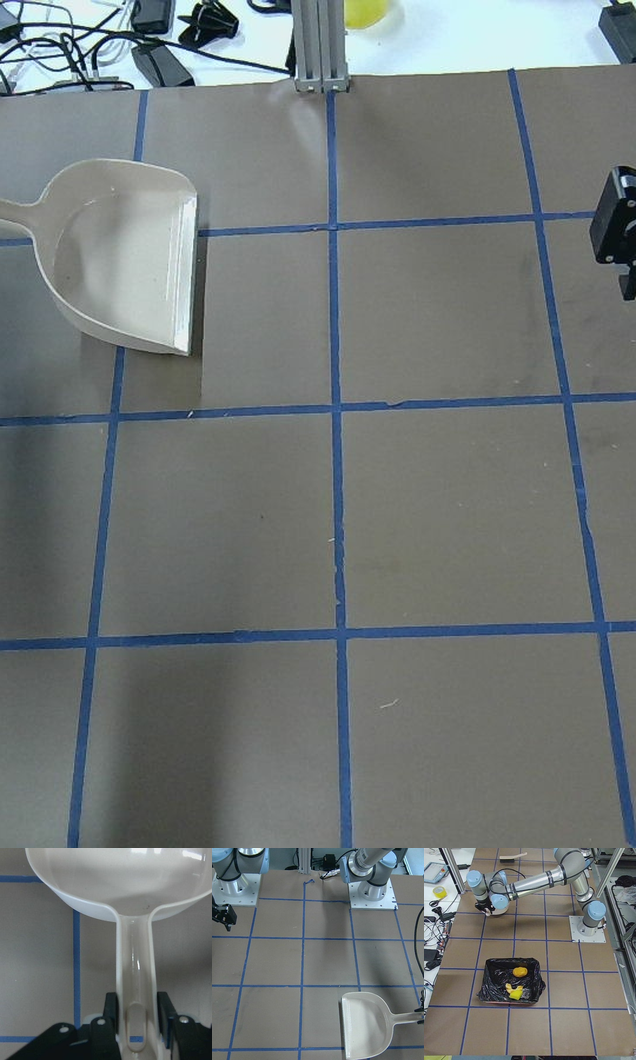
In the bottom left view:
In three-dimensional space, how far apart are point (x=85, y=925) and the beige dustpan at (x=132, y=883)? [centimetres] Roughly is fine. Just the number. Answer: 10
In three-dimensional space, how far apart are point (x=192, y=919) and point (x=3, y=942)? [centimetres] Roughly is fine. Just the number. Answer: 28
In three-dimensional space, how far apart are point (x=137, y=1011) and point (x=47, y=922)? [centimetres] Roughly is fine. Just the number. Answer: 21
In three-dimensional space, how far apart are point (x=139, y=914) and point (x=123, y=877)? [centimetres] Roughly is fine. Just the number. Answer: 5
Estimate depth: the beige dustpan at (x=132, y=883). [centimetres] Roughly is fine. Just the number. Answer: 23
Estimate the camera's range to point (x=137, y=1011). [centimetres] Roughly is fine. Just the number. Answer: 16
